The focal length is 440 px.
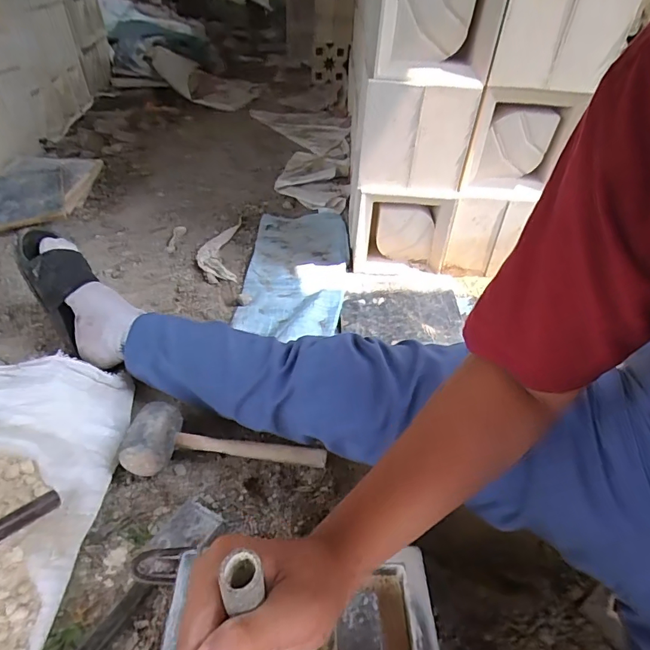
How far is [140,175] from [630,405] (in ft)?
4.722

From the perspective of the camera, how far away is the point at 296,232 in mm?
1192

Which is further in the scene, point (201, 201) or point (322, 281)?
point (201, 201)

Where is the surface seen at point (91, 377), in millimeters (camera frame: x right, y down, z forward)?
(-385, 86, 734)

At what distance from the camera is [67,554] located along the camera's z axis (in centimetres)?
54.3

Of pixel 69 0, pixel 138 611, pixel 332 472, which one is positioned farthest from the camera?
pixel 69 0

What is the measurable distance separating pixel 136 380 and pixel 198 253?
1.352 feet

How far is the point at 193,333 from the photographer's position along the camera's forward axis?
0.699m

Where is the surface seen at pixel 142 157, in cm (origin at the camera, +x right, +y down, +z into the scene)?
(-62.9, -57.7, 153.8)

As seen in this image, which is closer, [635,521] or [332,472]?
[635,521]

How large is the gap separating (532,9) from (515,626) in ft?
3.037

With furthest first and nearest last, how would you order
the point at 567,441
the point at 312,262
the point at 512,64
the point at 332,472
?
the point at 312,262 > the point at 512,64 > the point at 332,472 > the point at 567,441

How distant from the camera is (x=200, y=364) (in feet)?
2.212

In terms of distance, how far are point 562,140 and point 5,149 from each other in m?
1.517

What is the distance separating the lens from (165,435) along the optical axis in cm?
63.6

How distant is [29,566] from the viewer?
0.530 meters

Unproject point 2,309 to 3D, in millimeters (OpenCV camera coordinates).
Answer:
(-648, -31, 896)

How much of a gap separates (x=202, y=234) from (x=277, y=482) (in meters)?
0.744

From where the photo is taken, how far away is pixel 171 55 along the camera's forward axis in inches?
81.87

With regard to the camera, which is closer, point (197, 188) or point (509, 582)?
point (509, 582)

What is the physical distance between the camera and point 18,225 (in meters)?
1.087

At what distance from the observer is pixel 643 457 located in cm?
38.1

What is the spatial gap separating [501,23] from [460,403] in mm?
748
